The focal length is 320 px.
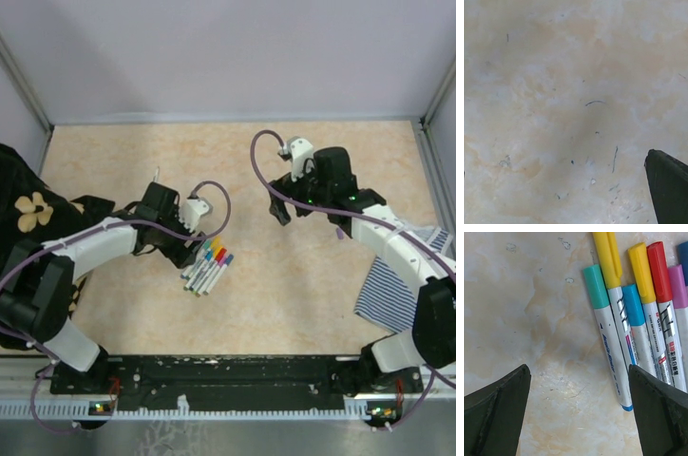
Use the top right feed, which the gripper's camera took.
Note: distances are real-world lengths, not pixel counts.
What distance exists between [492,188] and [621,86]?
15.2 centimetres

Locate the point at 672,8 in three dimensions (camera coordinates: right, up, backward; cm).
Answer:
(9.1, 9.8, -30.1)

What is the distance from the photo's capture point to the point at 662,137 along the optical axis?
0.293 metres

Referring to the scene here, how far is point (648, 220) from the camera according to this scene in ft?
0.945

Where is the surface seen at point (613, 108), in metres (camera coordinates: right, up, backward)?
(0.035, 0.003, -0.295)

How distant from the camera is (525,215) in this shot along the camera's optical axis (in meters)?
0.288

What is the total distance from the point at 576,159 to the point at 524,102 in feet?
0.235

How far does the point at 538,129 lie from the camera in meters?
0.294

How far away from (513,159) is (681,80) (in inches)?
6.78

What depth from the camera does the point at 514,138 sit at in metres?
0.293

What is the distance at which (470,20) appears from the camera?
300 mm

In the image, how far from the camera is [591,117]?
0.294 m

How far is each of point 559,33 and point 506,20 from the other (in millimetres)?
52

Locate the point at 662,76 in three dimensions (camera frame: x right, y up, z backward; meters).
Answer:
(0.080, 0.033, -0.297)

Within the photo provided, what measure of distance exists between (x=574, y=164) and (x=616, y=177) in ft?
0.131

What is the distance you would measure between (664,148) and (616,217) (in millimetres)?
76

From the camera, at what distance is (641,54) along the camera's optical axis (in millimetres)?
298

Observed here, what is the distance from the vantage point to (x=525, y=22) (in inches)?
11.82
